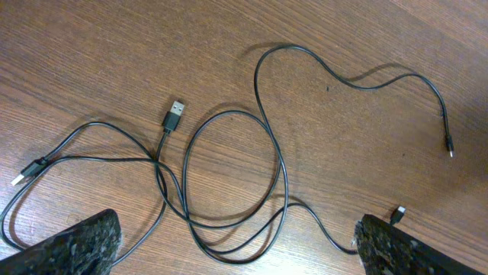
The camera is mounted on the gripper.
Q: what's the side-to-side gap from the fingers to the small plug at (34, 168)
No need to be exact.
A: left 0.20 metres
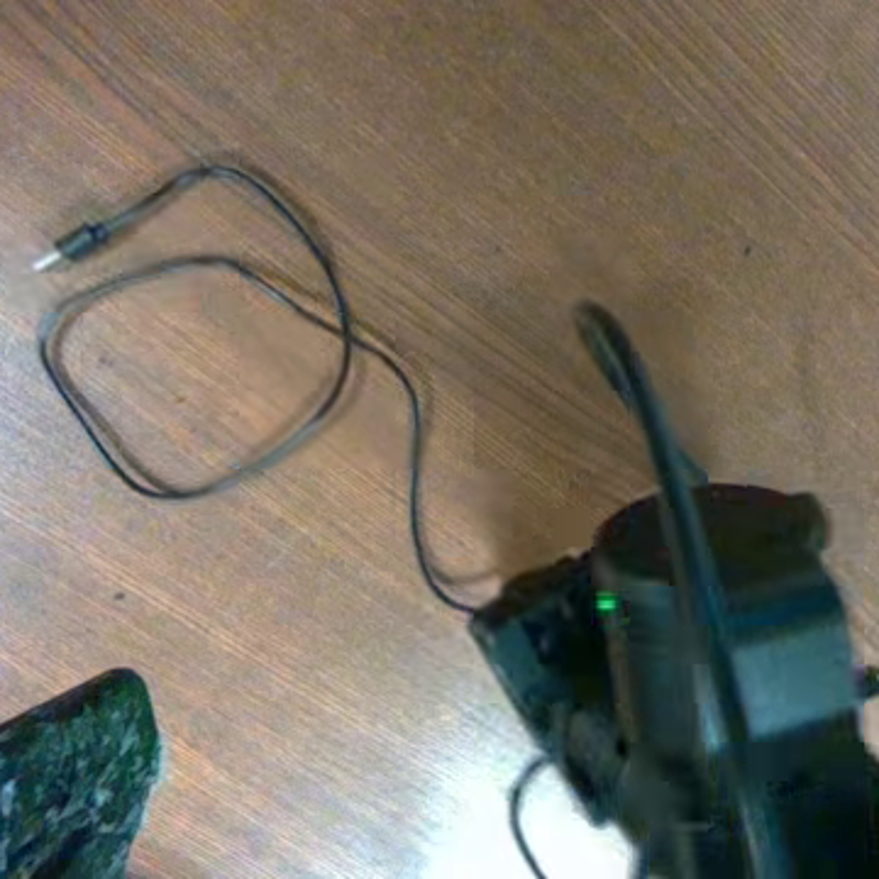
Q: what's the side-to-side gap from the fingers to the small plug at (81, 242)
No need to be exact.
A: left 0.21 metres
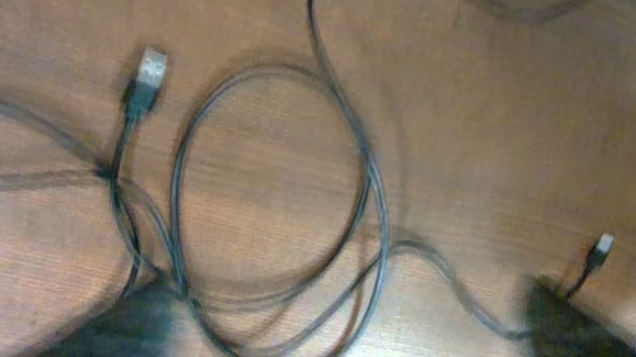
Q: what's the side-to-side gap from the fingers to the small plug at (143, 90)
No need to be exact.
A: left 0.11 metres
